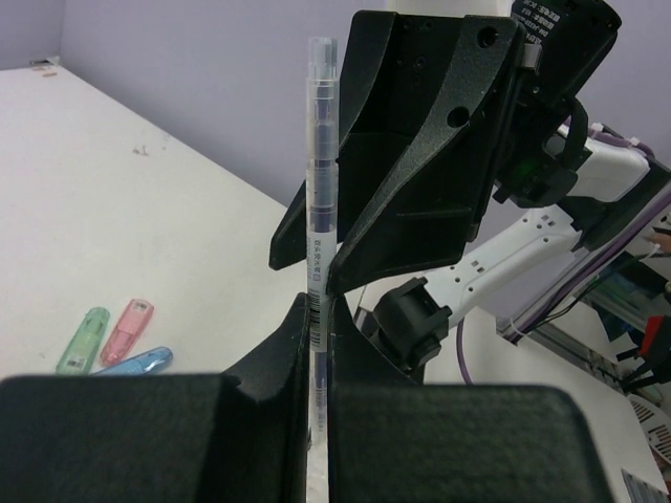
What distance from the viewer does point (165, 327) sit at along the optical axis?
466mm

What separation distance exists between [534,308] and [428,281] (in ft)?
1.21

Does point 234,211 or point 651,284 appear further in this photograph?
point 651,284

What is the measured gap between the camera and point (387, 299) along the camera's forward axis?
1.604ft

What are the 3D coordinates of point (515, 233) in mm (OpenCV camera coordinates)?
(210, -26, 493)

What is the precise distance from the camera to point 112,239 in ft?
1.71

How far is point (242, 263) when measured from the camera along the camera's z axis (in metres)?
0.60

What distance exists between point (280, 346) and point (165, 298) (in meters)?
0.45

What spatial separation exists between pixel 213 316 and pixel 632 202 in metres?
0.50

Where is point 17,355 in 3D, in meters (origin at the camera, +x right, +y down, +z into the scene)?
(-0.300, 0.093, 0.373)

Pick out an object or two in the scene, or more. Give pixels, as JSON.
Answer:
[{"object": "clear pen", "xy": [322, 189]}]

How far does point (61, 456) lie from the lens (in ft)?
0.10

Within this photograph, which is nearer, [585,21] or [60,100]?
[585,21]

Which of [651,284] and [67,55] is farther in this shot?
[651,284]

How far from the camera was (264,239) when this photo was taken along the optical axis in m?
0.67

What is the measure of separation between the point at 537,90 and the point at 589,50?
30 millimetres

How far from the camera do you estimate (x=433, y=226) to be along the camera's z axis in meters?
0.17

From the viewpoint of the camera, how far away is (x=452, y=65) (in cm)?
15.6
